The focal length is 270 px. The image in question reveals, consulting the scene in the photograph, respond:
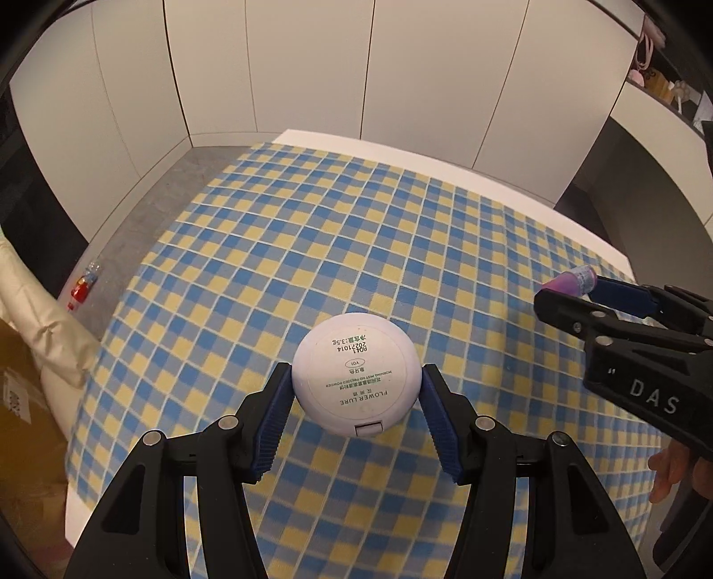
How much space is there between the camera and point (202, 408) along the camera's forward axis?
0.143 m

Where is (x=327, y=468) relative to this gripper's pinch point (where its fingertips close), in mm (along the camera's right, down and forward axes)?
(-15, 61, 4)

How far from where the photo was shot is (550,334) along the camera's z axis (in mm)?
187

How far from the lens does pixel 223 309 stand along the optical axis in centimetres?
17.7

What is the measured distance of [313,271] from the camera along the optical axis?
19.8 cm

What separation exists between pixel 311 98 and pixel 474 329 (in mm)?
1074

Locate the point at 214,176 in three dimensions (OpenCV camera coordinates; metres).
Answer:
(-0.596, -0.532, 0.968)

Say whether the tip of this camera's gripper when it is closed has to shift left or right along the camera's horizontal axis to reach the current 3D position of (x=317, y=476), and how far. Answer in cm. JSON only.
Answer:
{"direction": "left", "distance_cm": 2.1}

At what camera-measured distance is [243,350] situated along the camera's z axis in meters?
0.165

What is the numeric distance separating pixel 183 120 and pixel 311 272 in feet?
4.676

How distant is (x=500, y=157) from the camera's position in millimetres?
864

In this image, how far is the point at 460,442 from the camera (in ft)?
0.223

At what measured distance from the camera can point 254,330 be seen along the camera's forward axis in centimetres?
17.2

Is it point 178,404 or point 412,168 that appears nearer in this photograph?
point 178,404

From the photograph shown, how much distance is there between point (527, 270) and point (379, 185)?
165 mm

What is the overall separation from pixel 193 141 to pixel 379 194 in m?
1.415

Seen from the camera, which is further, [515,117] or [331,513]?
[515,117]

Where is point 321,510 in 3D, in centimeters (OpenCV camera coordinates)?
(-1.9, 11.9, 12.1)

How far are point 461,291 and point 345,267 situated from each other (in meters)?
0.091

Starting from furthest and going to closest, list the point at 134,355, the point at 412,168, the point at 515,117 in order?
the point at 515,117 → the point at 412,168 → the point at 134,355

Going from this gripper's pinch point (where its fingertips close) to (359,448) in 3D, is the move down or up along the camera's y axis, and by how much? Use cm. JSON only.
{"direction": "down", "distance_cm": 5.0}

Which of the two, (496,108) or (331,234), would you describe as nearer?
(331,234)

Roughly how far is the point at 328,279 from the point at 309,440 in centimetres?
11.0

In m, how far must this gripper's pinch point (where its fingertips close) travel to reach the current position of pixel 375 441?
0.051

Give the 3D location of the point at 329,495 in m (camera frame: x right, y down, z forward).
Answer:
(-0.014, 0.110, 0.127)

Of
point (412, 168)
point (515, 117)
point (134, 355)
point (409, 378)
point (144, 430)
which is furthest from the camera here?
point (515, 117)

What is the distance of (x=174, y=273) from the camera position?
188 mm
